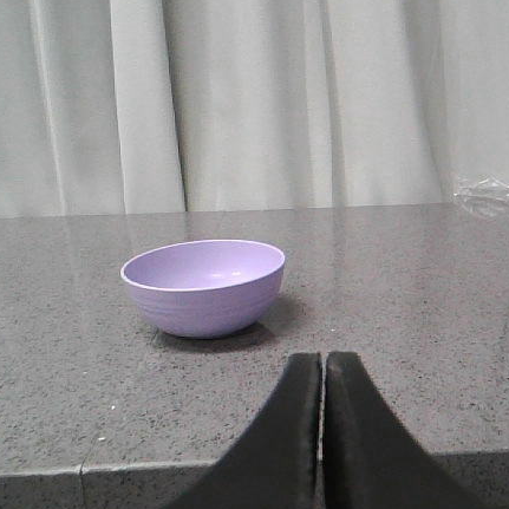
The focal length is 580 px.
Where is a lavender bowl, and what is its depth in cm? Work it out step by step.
Pixel: (211, 292)
Opposite edges: (128, 289), (279, 289)
Size in the image = 279 − 128 = 151 px
Actual size ≈ 11.4 cm
Depth = focal length × actual size / size in the image = 580 × 11.4 / 151 = 43.8 cm
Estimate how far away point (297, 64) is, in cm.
89.3
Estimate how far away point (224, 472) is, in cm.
7.4
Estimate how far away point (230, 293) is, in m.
0.428
